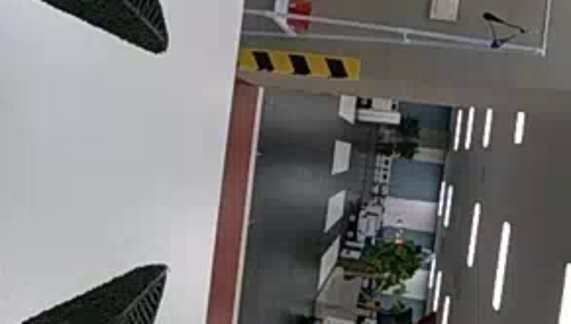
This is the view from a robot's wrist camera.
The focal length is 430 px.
What depth would a depth sensor at the camera report for the surface at (67, 209) in m? 0.35 meters
What depth would a depth sensor at the camera report for the surface at (240, 183) in m? 3.21 meters
What depth would a depth sensor at the camera report for the surface at (320, 317) in m? 6.17 meters
What depth would a depth sensor at the camera report for the surface at (95, 144) in m? 0.37 meters
What depth would a depth sensor at the camera report for the surface at (352, 89) in m? 2.44 meters
What depth would a depth sensor at the camera report for the surface at (499, 52) in m? 1.81 meters
Depth estimate for the surface at (61, 179), please. (in m) 0.34 meters
